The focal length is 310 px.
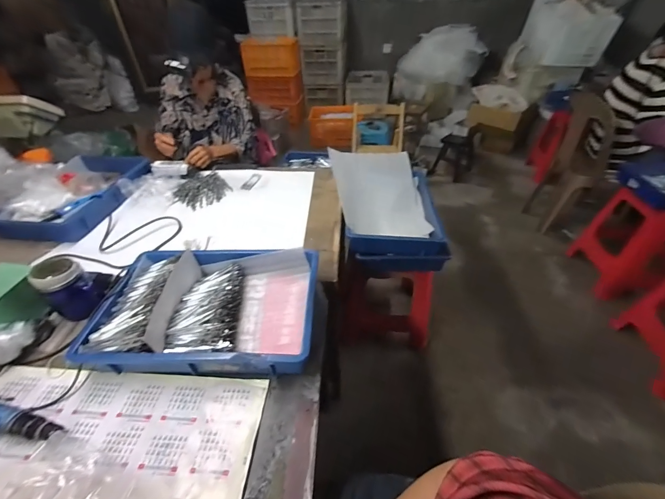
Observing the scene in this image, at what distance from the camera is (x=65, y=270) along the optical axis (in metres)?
0.663

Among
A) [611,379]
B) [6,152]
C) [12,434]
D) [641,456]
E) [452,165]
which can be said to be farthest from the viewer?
[452,165]

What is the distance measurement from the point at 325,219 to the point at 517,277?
1627 millimetres

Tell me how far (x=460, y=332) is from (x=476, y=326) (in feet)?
0.331

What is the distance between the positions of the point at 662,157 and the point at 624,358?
40.23 inches

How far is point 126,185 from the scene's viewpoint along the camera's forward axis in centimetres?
101.7

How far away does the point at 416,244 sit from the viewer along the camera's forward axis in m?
0.927

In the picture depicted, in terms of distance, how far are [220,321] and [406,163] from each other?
953 millimetres

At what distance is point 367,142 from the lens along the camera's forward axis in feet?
8.581

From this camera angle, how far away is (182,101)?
4.479 ft

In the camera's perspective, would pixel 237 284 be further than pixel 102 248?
No

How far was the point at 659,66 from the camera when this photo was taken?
55.83 inches

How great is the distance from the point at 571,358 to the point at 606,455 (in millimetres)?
356

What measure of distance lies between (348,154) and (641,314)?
4.871 feet

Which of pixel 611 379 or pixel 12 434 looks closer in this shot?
pixel 12 434

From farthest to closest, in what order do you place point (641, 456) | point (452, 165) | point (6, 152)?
point (452, 165), point (6, 152), point (641, 456)

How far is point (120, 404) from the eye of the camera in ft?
1.861

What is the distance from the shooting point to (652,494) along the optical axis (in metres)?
0.417

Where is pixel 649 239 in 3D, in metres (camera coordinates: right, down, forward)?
(1.503, -0.048, 1.481)

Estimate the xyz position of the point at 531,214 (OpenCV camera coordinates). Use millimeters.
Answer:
(1374, -241, 2151)

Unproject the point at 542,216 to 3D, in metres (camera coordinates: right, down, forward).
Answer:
(1.390, -0.221, 2.066)

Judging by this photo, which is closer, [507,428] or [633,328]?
[507,428]

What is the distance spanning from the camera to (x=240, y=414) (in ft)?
1.780
